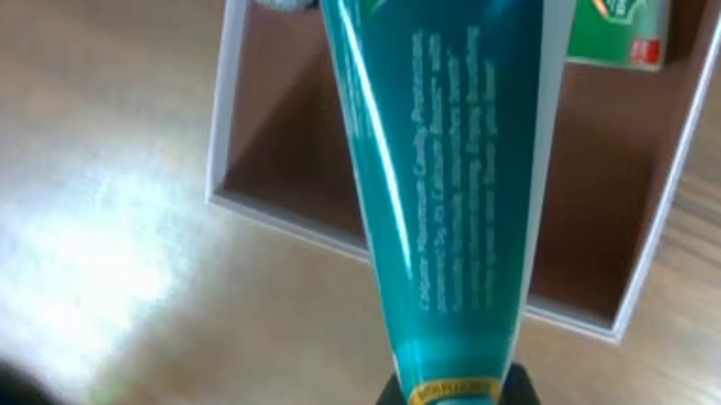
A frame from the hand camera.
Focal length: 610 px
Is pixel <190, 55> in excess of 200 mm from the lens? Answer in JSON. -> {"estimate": true}
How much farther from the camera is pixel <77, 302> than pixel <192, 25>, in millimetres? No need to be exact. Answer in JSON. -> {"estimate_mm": 96}
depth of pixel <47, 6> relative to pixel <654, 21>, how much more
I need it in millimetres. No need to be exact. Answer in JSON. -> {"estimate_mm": 183}
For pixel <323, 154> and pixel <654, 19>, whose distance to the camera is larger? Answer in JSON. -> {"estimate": "pixel <323, 154>"}
